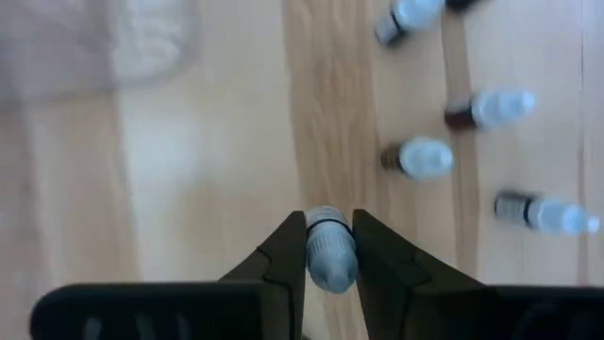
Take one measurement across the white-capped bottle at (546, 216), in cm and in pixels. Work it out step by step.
Actual size ≈ 1.7 cm
Edge pixels: (543, 231), (551, 199)
Size in pixels = √((551 - 543)² + (231 - 199)²) = 33 px
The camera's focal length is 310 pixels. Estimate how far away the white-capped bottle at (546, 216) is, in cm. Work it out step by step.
Depth = focal length · actual size / size in pixels = 310 · 1.7 / 33 = 16.0 cm
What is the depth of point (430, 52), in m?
0.176
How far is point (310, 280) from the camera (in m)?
0.171
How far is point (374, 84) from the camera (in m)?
0.175
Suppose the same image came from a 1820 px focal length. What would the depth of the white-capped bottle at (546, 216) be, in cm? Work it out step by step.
Depth = focal length · actual size / size in pixels = 1820 · 1.7 / 33 = 93.8 cm
